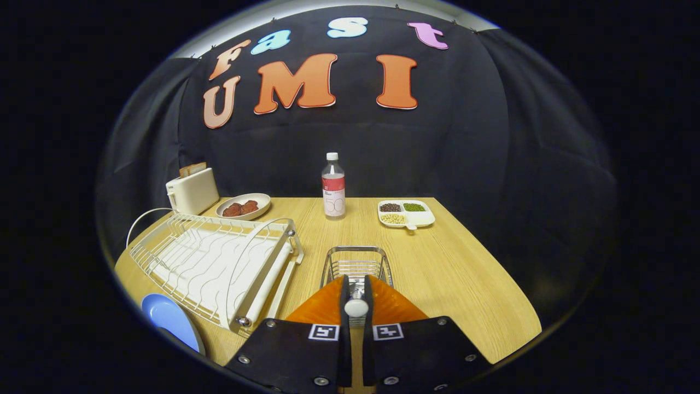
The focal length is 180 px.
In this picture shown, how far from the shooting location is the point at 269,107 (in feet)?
1.788

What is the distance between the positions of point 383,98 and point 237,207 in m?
0.666

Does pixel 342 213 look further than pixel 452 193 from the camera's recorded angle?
No

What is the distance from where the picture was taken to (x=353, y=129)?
0.588 m

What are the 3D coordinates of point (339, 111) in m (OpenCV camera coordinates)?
(-0.053, -0.380, 0.557)

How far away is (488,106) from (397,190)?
587mm

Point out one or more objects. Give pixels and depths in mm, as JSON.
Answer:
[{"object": "table", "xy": [465, 274], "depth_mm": 249}, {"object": "dish rack", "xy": [213, 262], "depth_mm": 258}]

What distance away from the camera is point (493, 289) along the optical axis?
0.196 m

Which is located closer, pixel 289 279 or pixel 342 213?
pixel 289 279

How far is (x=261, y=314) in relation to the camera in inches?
7.13

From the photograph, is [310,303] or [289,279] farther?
[289,279]

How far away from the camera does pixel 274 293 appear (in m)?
0.229

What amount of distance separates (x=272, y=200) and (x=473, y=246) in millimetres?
647

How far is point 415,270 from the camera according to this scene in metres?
0.278

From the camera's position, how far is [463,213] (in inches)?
26.59

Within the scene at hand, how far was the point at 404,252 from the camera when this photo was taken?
331 mm

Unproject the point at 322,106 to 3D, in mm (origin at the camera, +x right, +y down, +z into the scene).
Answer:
(-117, -403, 549)

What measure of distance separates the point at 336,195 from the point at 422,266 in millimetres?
280
